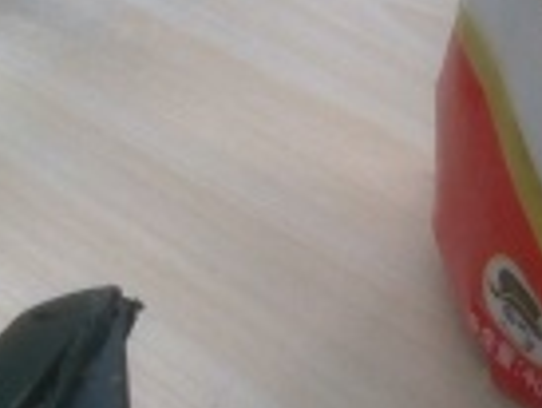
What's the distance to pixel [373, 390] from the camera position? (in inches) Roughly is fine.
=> Estimated at 7 in.
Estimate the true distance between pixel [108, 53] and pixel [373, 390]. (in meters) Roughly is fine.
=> Close to 0.15 m.
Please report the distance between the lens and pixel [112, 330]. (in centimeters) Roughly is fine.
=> About 9 cm.
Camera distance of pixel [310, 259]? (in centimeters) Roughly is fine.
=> It's 22 cm away.
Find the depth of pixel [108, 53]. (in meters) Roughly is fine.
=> 0.28 m from the camera.
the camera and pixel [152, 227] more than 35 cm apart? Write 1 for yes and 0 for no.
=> 0
